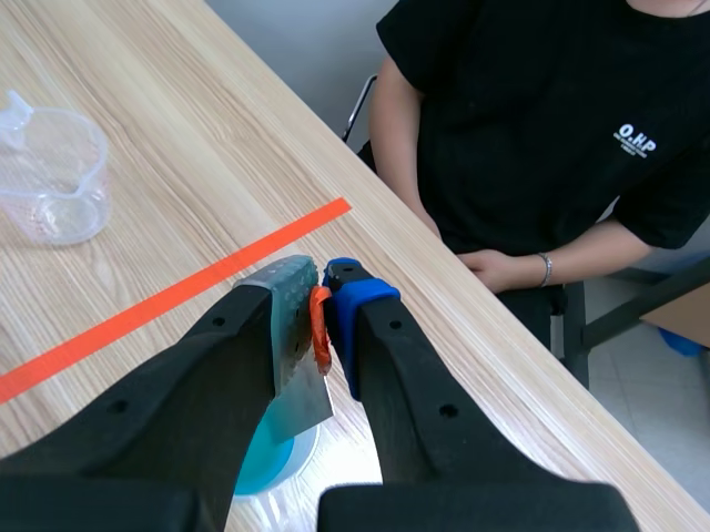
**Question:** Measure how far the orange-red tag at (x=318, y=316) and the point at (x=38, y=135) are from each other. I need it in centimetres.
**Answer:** The distance is about 37.7 centimetres.

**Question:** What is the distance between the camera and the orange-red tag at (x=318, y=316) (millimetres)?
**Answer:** Around 115 millimetres.

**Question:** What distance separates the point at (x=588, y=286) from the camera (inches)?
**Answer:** It's 62.7 inches away.

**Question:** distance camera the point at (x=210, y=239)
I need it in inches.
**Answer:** Looks like 17.0 inches.

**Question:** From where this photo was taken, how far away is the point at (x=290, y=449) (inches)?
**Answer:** Around 12.8 inches.

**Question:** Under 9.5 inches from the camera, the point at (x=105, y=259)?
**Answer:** Nope.

